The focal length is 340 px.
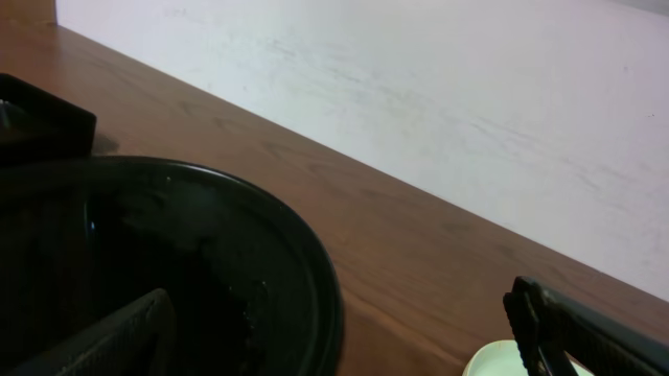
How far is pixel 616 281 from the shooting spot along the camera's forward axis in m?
0.530

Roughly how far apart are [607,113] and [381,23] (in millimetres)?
355

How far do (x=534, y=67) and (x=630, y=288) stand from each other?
1.235 ft

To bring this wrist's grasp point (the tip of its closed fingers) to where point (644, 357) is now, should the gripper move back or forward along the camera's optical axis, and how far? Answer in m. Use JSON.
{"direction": "back", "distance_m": 0.039}

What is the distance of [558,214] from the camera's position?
0.538 meters

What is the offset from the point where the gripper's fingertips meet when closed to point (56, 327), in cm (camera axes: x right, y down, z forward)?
(-19.2, 6.4, 14.0)

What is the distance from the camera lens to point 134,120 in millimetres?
530

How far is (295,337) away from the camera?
0.281 meters

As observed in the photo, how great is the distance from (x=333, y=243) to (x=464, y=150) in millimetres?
295

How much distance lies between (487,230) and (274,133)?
0.412 meters

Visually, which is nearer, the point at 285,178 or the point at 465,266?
the point at 465,266

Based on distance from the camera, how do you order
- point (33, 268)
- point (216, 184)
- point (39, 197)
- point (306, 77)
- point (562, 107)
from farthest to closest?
point (306, 77) → point (562, 107) → point (216, 184) → point (39, 197) → point (33, 268)

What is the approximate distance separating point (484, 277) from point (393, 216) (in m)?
0.146

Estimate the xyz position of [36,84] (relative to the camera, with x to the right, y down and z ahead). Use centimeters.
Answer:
(-47.8, -16.6, 54.4)

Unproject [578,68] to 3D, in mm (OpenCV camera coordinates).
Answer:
(343, -164, 466)

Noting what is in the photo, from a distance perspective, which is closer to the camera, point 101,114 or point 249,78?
point 101,114

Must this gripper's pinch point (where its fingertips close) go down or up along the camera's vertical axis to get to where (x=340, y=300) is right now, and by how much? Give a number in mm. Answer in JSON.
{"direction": "down", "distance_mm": 70}

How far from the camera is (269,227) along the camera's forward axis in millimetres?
389

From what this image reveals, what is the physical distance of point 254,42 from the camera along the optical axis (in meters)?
0.649

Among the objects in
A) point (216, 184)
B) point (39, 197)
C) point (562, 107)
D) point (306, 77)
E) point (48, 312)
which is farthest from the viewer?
point (306, 77)

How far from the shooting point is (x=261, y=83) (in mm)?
672

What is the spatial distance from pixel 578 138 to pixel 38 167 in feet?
2.235

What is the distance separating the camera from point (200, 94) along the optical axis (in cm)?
70.8

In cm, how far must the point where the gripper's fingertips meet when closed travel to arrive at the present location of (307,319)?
22.1

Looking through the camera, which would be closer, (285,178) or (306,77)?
(285,178)

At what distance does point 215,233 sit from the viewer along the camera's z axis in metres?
0.360

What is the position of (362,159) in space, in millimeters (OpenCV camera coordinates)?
(58, -51, 640)
